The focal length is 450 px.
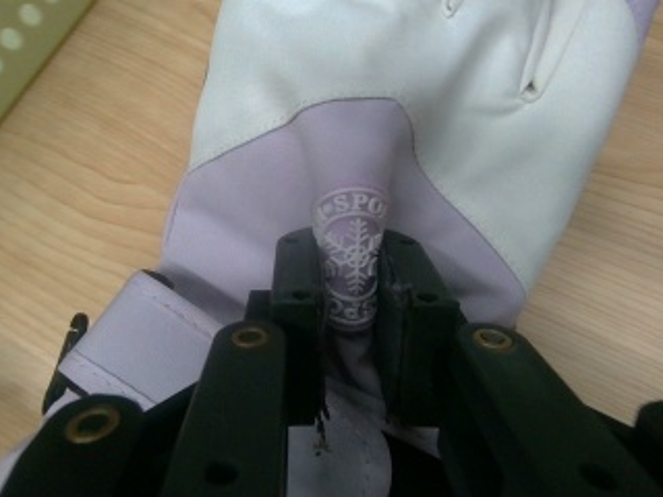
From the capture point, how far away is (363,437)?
96 millimetres

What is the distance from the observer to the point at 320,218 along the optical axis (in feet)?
0.30

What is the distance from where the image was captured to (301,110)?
93 millimetres

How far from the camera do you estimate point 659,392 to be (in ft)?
0.48

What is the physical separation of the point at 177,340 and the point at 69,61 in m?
0.20

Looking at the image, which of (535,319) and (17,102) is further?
(17,102)

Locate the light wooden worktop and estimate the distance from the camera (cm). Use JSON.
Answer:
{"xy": [17, 272], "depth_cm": 17.9}

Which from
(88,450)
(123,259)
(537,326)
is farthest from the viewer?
(123,259)

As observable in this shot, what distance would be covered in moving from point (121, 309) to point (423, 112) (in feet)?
0.24

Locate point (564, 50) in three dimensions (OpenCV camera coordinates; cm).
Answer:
(4.9, -4.2, 9.9)

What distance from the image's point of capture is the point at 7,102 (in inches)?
8.05

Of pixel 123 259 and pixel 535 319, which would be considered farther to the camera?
pixel 123 259

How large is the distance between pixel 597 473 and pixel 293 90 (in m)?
0.08

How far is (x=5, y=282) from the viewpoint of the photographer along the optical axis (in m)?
0.18

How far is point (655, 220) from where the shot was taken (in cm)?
16.3

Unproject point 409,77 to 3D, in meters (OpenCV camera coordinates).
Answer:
(0.015, -0.034, 0.091)

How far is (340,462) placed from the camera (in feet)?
0.31
